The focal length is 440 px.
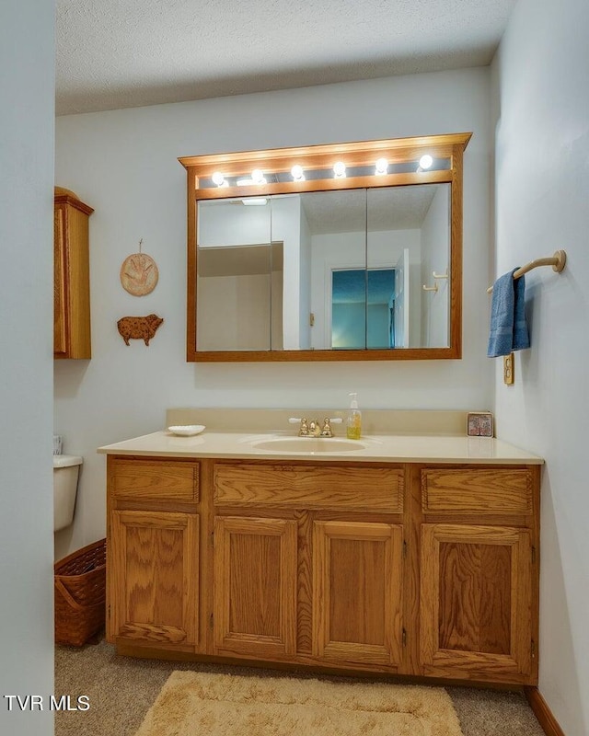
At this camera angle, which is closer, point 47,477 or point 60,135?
point 47,477

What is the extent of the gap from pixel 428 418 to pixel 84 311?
5.95 feet

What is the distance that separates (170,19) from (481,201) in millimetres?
1537

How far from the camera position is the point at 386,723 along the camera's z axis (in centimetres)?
142

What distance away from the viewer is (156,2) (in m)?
1.74

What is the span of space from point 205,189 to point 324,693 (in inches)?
86.3

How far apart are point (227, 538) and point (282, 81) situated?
2.09 meters

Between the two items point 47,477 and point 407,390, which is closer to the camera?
point 47,477

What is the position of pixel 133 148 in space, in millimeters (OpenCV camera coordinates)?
(-843, -1152, 2336)

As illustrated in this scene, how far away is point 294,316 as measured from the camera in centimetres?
214

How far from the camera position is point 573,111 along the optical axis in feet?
4.14

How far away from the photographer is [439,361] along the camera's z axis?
82.4 inches

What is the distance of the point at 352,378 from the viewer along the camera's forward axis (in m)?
2.15

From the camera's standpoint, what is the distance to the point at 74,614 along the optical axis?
73.0 inches

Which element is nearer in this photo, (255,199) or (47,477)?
(47,477)

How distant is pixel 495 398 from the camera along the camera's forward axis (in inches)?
79.3

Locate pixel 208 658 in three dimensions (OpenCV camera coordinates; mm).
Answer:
(-335, 1129, 1730)

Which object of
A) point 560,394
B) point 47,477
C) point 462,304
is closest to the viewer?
point 47,477

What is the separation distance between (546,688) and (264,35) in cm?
265

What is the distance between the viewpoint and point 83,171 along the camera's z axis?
238 cm

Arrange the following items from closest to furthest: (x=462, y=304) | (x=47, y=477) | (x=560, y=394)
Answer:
1. (x=47, y=477)
2. (x=560, y=394)
3. (x=462, y=304)

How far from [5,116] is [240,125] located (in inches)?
71.9

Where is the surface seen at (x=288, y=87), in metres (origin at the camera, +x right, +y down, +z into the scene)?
(-0.03, -1.38, 2.19)
